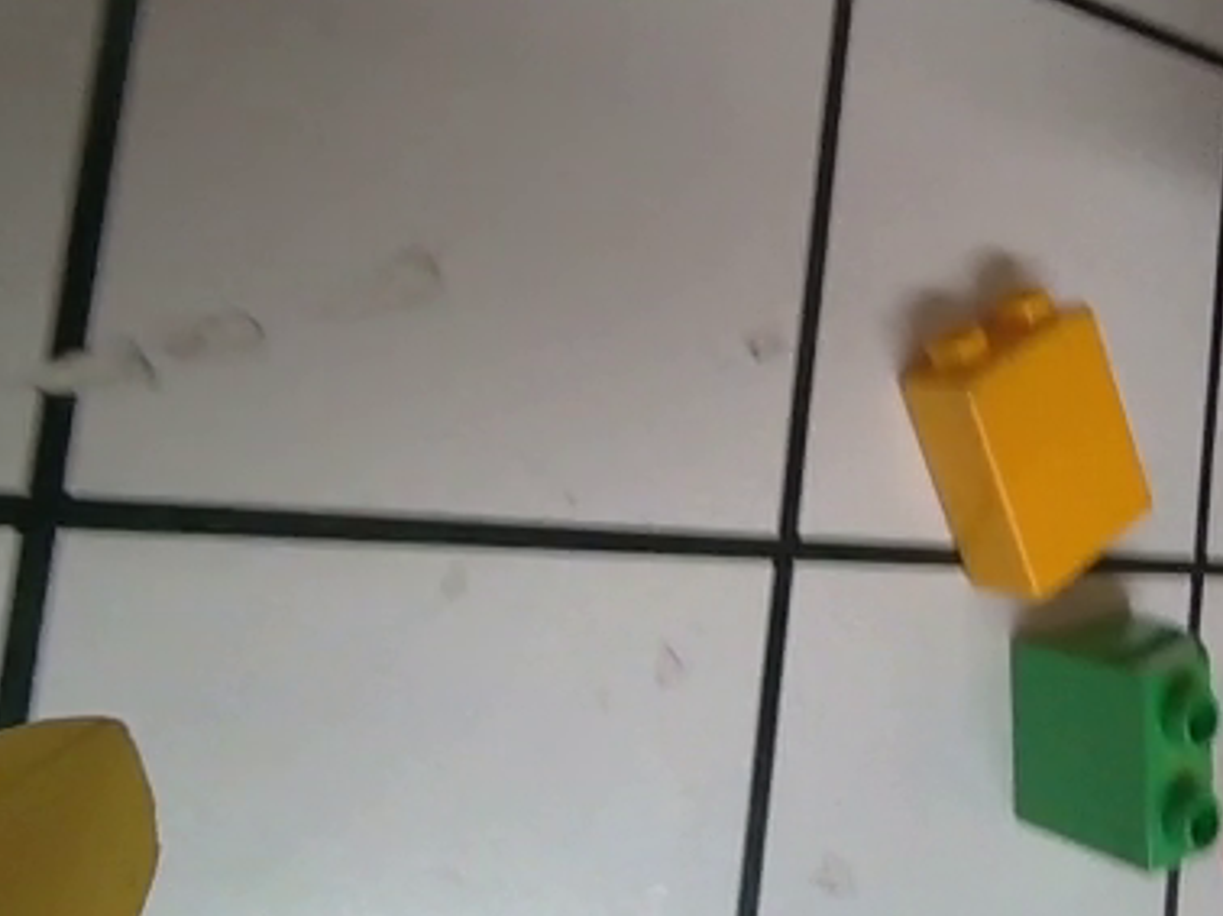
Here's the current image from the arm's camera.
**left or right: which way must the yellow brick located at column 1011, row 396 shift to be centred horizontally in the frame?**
left

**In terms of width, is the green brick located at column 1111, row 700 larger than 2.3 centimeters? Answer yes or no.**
yes

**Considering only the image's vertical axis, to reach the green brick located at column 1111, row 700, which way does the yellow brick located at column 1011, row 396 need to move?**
down

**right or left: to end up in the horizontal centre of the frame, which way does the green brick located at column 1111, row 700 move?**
left

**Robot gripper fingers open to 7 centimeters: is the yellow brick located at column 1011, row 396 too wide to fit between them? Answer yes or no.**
no

